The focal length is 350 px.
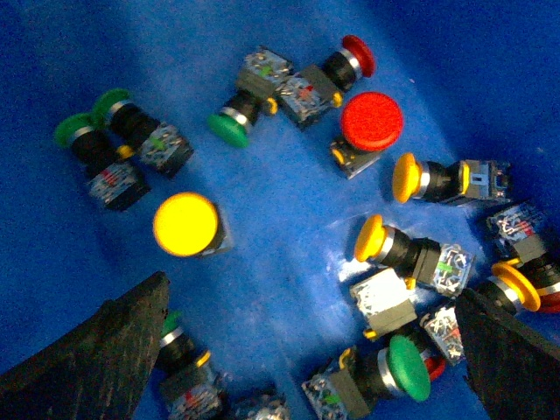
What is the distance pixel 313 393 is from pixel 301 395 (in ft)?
0.065

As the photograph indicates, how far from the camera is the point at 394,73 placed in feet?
0.946

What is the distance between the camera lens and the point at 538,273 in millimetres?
236

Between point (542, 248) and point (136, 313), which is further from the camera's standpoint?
point (542, 248)

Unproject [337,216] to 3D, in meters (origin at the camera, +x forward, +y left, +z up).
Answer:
(0.276, -0.045, -0.001)

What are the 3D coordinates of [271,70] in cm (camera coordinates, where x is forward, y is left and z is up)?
(26.3, 0.6, 10.9)

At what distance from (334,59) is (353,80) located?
0.82 inches

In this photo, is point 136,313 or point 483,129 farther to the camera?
point 483,129

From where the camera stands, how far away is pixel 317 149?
11.25 inches

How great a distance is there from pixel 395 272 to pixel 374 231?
3.5cm

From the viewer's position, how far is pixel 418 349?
9.05 inches

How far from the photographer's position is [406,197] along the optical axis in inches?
9.92

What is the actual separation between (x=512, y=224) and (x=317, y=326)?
0.155 m

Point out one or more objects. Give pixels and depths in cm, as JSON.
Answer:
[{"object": "red button", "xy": [372, 121], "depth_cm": 22.2}, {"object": "upright yellow button", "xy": [185, 223], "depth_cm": 20.4}]

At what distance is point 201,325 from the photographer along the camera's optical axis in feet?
0.870

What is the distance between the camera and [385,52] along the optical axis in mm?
292

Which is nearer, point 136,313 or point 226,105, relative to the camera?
point 136,313

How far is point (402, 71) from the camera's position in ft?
0.945
